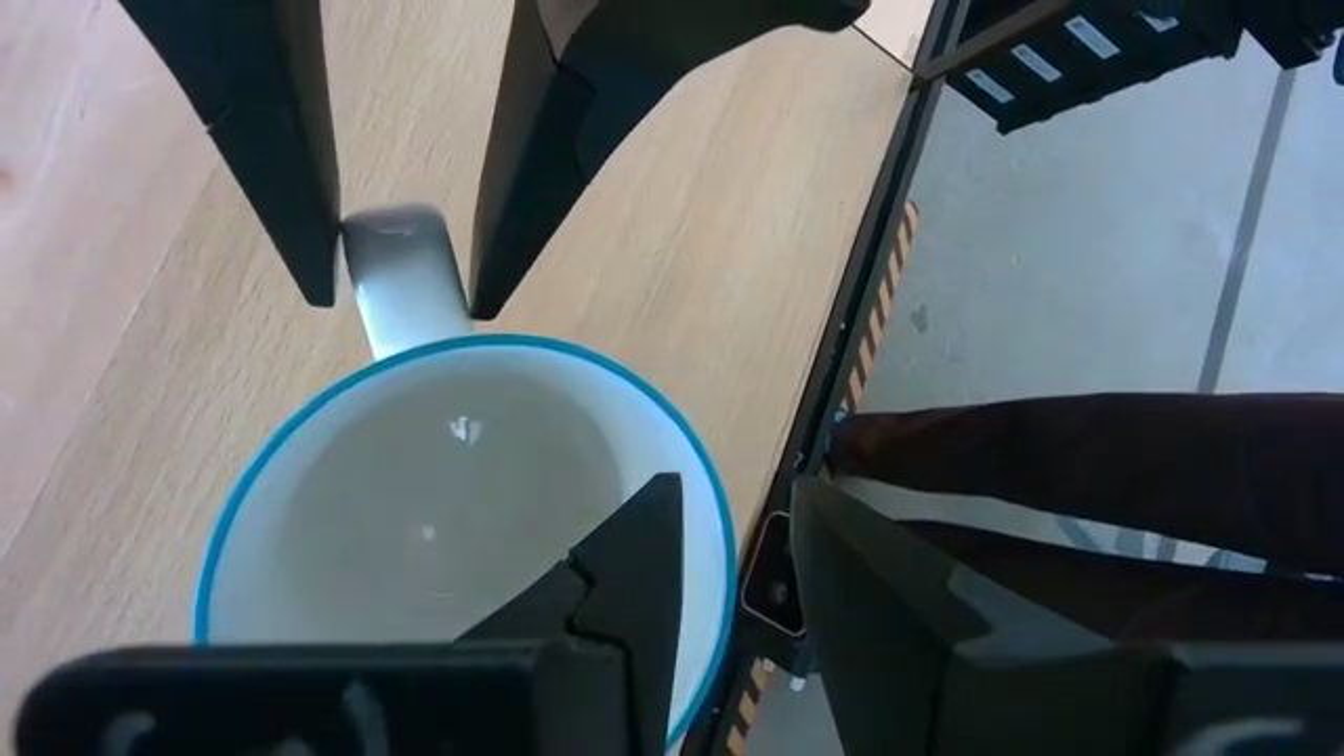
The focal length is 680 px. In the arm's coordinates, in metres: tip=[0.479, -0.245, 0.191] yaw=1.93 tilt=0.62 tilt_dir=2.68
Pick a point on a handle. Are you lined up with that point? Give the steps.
Handle: at (393, 238)
Spot straight below the gripper: (534, 464)
Offset right in the image ≈ -0.051 m
Offset up in the image ≈ 0.044 m
Image right, in the arm's axes = (cos(yaw), sin(yaw)) = (cos(1.93), sin(1.93)) = (-0.352, 0.936)
Image up, in the arm's axes = (-sin(yaw), cos(yaw)) = (-0.936, -0.352)
Move = offset right × image right + offset up × image up = -0.051 × (-0.352, 0.936) + 0.044 × (-0.936, -0.352) = (-0.023, -0.063) m
Goal = tip + move = (0.479, -0.245) + (-0.023, -0.063) = (0.456, -0.308) m
Distance to move = √((-0.023)² + (-0.063)²) = 0.067 m
Lined up (within 0.02 m)? 0.067 ≥ 0.02, so no
